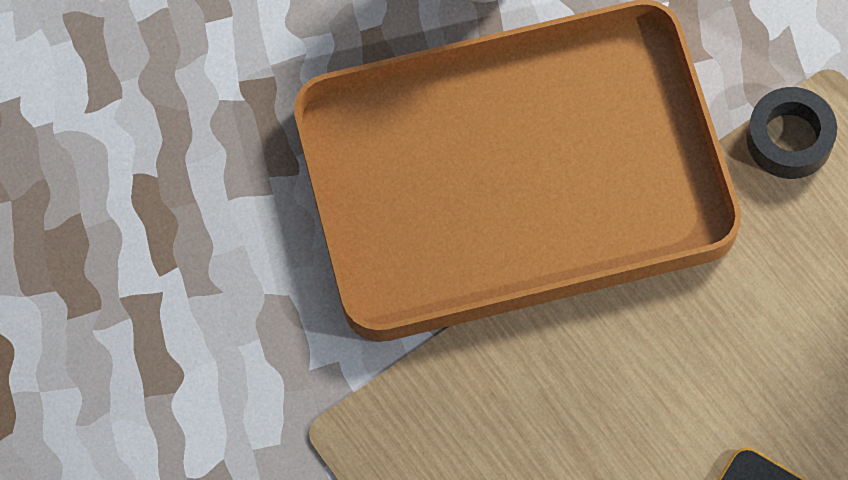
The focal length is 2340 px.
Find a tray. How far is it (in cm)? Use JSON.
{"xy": [515, 169], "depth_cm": 139.0}
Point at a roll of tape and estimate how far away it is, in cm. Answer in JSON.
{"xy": [803, 109], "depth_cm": 139.1}
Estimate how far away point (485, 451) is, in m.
1.332
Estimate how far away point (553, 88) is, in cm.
140.9
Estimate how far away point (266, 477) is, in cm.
133.2
